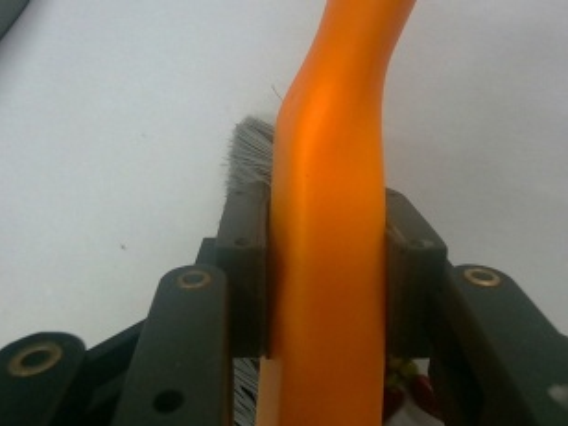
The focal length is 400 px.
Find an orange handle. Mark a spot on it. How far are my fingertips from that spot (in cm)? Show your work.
Where the fingertips would meet: pixel (315, 244), depth ≈ 11.2 cm
Orange handle: pixel (323, 367), depth ≈ 7.5 cm
Ahead = object depth − fingertip depth = 7.5 − 11.2 = -3.7 cm
Right of the fingertips ≈ -0.1 cm
Down from the fingertips ≈ 2.1 cm
Total distance = √(ahead² + right² + down²) = √((-3.7)² + (-0.1)² + 2.1²) = 4.3 cm
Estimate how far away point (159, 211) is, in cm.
15.2
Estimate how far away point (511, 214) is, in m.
0.114
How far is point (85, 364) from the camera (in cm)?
6.0
